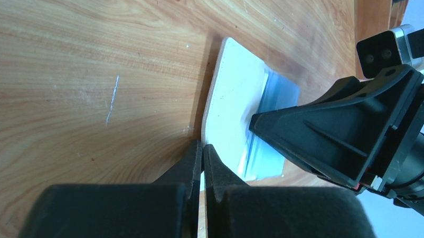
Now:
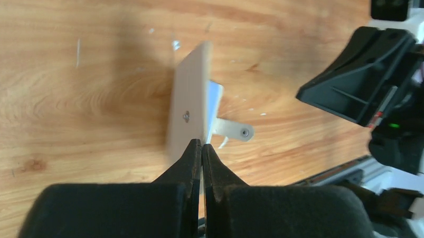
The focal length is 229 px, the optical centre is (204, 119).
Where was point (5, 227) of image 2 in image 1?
out of view
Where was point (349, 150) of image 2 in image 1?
hidden
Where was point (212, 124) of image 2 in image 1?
hidden
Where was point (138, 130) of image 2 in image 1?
hidden
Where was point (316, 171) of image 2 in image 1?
hidden
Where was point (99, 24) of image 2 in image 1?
[156, 52]
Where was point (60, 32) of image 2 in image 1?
[91, 57]
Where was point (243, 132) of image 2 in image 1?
hidden
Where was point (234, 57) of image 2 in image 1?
hidden
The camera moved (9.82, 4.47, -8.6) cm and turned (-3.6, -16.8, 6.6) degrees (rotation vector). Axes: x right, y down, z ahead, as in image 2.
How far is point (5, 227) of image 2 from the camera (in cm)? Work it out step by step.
In image 1: out of view, so can't triangulate
Depth ≈ 19.3 cm
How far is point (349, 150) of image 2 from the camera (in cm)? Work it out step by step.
In image 1: hidden, so can't triangulate
Depth ≈ 51.1 cm
